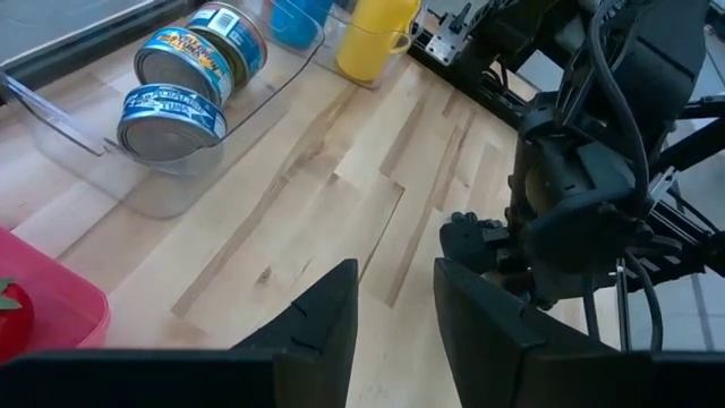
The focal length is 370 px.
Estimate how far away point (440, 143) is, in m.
0.551
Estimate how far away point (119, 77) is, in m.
0.384
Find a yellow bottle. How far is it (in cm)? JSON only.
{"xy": [383, 17], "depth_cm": 46.1}
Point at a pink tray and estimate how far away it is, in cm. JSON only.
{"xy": [69, 300], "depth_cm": 24.4}
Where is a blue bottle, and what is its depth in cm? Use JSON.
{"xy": [292, 26], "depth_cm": 49.5}
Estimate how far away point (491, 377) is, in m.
0.072
